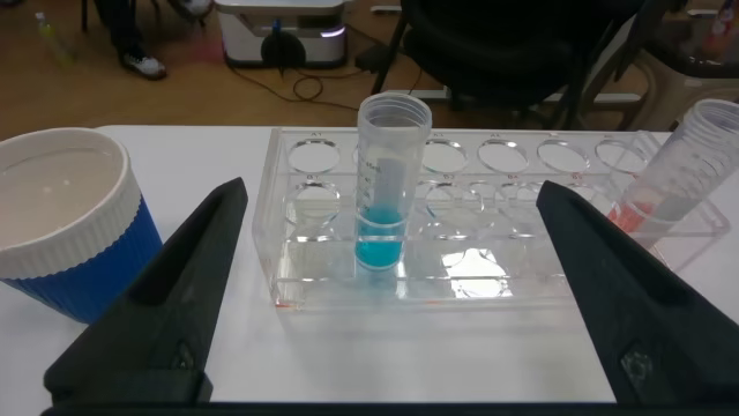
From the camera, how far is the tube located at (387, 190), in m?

Approx. 0.166 m.

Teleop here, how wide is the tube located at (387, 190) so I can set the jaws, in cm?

Approx. 2.7 cm.

